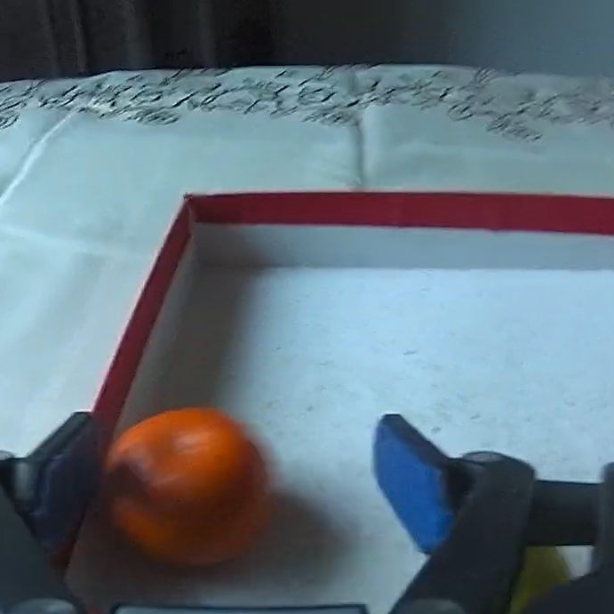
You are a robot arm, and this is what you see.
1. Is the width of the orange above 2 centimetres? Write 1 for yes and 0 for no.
1
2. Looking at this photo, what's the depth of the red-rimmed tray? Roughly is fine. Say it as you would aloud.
twenty-six centimetres
